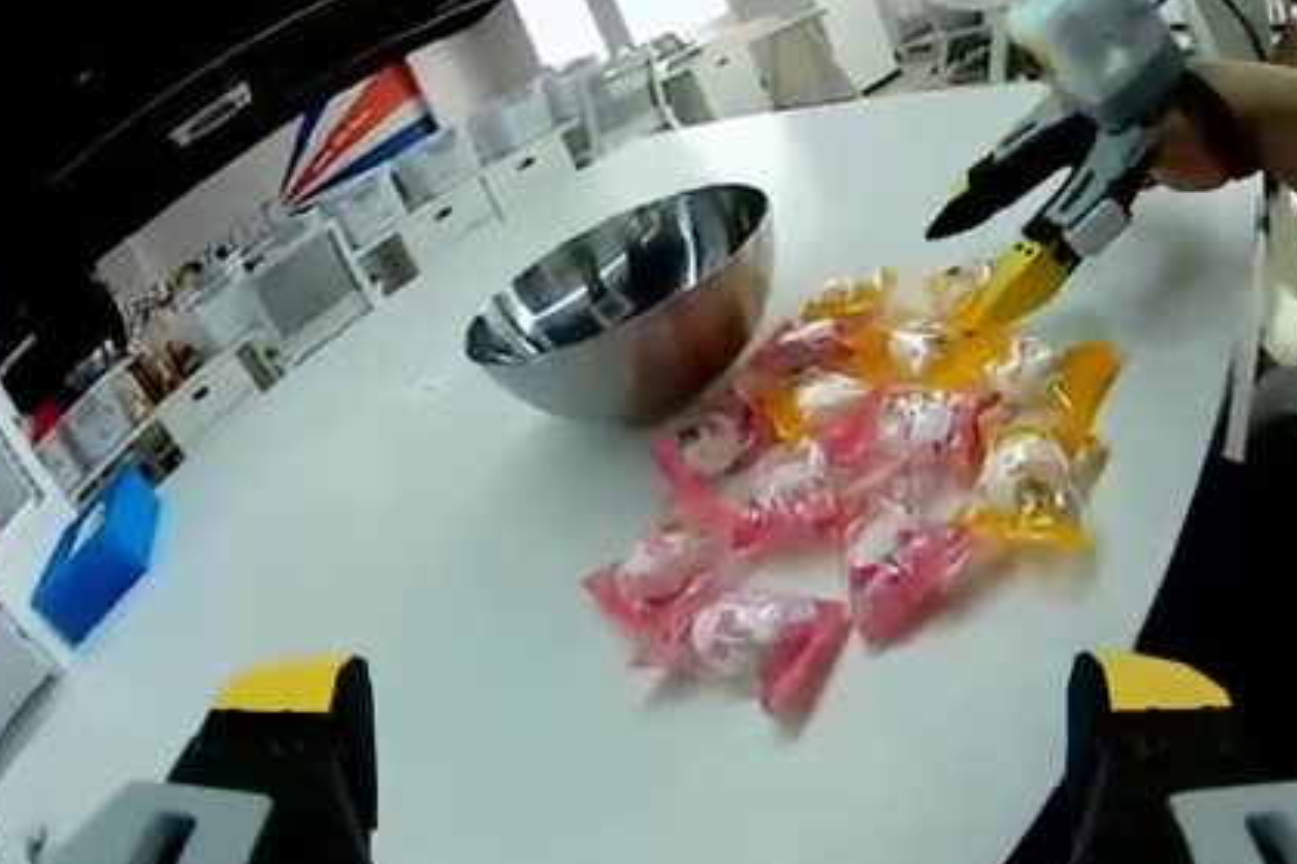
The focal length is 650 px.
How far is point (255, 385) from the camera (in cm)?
192.8
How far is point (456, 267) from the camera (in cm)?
100.6
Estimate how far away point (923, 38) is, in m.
4.12
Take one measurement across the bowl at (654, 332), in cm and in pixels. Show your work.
True size: about 15.9 cm
Edges: (517, 396), (772, 226)
Size in pixels = sqrt((772 - 517)^2 + (396 - 226)^2) = 306 px
